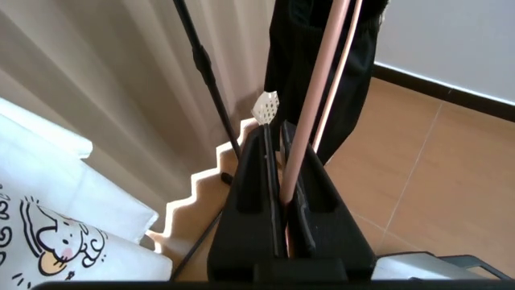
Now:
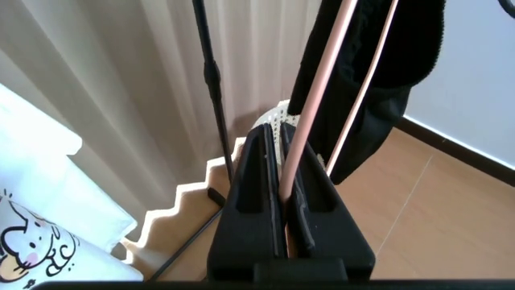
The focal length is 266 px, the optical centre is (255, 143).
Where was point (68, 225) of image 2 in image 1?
[95, 221]
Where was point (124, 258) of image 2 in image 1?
[153, 248]
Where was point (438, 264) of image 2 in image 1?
[455, 213]
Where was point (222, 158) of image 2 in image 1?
[229, 143]
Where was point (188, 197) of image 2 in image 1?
[203, 185]
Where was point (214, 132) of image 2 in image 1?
[217, 118]
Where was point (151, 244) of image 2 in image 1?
[176, 233]
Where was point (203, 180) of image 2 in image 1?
[214, 166]
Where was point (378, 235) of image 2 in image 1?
[393, 194]
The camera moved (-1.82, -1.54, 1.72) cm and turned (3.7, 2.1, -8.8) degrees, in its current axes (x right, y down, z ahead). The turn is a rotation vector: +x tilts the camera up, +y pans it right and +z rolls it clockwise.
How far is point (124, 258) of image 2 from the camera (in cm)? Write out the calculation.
Match in image 1: (153, 248)
Lens distortion: small
Corrected for the turn = (153, 248) rotated by (-3.7, -2.1, 8.8) degrees = (122, 252)
Parallax in y = 252 - 258 = -6 px, too small to triangulate
Depth by eye ≈ 107.1 cm
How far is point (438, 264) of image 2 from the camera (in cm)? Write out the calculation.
Match in image 1: (455, 213)
Lens distortion: small
Corrected for the turn = (455, 213) rotated by (-3.7, -2.1, 8.8) degrees = (430, 259)
Parallax in x = 430 - 438 = -8 px, too small to triangulate
Depth by eye ≈ 104.4 cm
